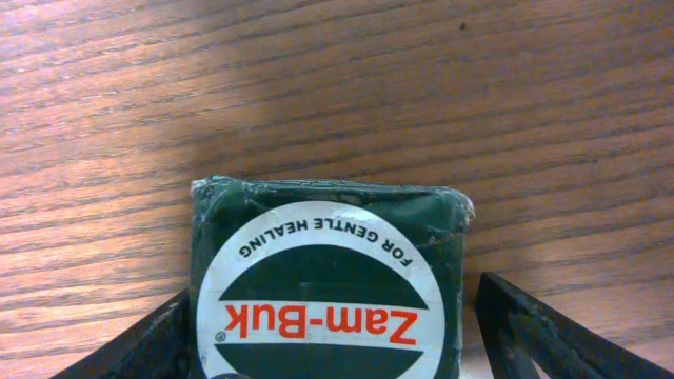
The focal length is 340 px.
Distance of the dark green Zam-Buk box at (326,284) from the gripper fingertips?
2.3 centimeters

